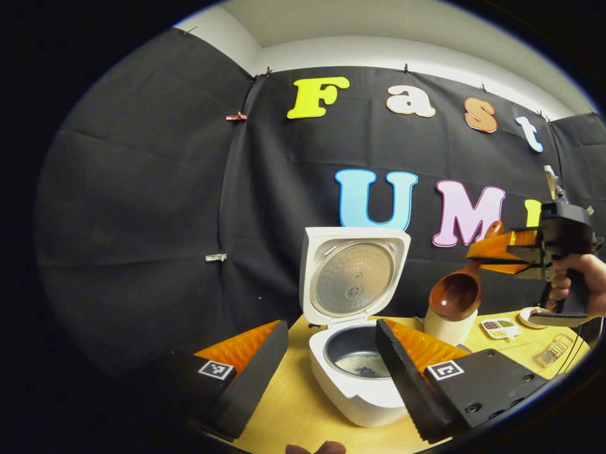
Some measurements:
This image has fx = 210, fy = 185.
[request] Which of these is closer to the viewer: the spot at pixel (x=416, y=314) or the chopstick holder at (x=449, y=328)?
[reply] Going with the chopstick holder at (x=449, y=328).
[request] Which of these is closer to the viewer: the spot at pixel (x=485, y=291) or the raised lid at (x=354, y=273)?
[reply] Going with the raised lid at (x=354, y=273).
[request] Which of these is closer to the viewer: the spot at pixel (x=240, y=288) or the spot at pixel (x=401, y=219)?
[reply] Going with the spot at pixel (x=401, y=219).
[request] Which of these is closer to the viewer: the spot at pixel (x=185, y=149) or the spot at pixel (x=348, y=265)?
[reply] Going with the spot at pixel (x=348, y=265).
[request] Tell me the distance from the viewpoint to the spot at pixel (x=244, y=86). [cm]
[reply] 81.7cm or so.
